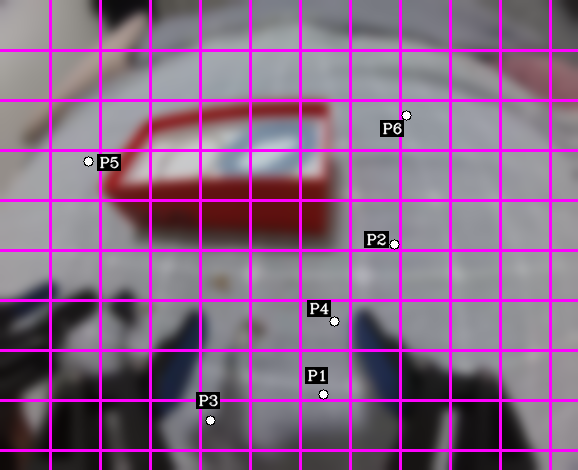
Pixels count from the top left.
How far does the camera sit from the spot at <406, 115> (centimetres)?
25.1

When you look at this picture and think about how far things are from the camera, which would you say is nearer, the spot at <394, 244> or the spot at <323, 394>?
spot at <323, 394>

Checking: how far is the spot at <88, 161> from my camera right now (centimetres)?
30.1

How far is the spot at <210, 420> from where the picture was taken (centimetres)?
11.6

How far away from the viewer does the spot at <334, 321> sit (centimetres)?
14.3

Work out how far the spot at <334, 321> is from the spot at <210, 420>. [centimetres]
10.1

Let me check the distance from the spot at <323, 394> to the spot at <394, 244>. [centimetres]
11.0

